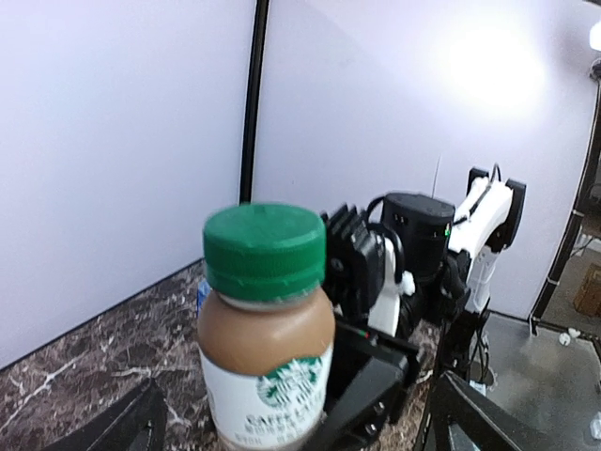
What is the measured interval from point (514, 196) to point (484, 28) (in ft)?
1.778

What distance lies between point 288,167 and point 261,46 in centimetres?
41.5

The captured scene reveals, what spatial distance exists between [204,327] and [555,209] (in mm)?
917

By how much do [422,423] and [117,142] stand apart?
0.836 meters

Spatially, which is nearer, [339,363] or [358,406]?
[358,406]

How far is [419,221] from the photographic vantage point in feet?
0.705

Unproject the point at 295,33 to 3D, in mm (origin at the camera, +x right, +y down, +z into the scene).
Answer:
(8, -597, 876)

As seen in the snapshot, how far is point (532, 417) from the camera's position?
0.448m

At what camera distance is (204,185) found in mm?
933

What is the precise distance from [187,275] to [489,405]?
0.875 metres

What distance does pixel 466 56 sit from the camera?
2.193ft

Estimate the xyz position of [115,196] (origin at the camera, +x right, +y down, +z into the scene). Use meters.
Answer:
(-0.404, -0.068, 0.658)

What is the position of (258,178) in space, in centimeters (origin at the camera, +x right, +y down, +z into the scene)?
(-11.8, -16.8, 110.7)

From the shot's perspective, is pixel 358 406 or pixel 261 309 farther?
pixel 358 406

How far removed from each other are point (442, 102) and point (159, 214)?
80.2 centimetres

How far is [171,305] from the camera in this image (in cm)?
73.2

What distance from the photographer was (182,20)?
657 millimetres

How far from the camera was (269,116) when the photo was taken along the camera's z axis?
1015mm

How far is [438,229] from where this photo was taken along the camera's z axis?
21.7 cm

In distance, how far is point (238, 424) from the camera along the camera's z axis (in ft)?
0.350

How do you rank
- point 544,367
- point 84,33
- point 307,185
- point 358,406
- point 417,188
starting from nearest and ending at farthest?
point 358,406 → point 84,33 → point 544,367 → point 417,188 → point 307,185

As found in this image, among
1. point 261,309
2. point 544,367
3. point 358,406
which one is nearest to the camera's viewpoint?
point 261,309

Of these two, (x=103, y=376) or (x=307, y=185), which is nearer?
(x=103, y=376)
